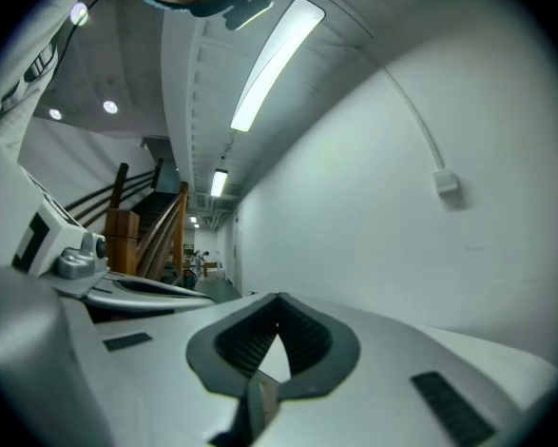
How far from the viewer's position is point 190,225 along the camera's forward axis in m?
4.42

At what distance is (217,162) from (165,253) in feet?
5.49

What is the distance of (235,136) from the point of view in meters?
1.71

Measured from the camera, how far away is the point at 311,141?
3.728 ft

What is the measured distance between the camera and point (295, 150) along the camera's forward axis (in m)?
1.36

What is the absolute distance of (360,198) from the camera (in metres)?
0.73

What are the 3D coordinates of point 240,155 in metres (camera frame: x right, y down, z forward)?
(-0.626, -1.088, 2.136)

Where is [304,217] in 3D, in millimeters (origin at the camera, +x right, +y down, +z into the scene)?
(210, -50, 1163)

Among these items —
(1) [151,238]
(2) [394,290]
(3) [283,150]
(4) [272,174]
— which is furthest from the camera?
(4) [272,174]

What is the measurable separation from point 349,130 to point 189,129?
5.616 ft

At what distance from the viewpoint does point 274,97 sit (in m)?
1.18

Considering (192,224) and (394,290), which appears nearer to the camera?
(394,290)

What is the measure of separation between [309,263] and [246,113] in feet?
4.42

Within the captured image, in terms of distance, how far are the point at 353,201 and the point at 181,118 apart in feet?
5.69

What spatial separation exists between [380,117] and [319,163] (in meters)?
0.53

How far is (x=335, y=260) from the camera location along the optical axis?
2.814 feet

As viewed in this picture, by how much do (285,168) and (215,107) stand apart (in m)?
1.04

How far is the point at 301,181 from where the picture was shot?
1.23 metres

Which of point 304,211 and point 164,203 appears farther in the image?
point 164,203

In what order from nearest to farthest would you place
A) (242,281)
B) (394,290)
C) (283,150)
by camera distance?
(394,290), (283,150), (242,281)

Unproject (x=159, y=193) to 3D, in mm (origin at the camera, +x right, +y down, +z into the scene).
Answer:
(-3413, -848, 3376)

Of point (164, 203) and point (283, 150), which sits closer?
point (283, 150)

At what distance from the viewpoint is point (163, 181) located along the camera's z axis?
3927 millimetres
